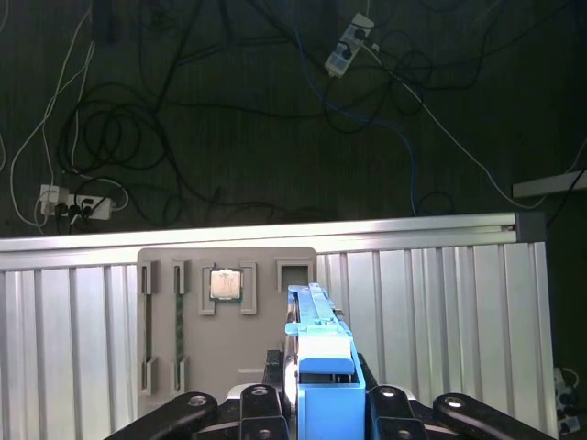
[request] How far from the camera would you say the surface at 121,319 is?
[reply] 0.42 meters, roughly.
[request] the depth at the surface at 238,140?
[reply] 1.27 meters from the camera.
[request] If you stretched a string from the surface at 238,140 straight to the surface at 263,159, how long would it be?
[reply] I'd say 0.11 meters.
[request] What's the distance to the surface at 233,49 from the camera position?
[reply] I'd say 1.28 meters.
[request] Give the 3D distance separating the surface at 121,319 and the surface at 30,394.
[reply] Best guess: 0.13 meters.
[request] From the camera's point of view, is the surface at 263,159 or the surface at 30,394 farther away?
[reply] The surface at 263,159 is more distant.
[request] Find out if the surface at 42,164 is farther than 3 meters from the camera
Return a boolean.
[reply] false
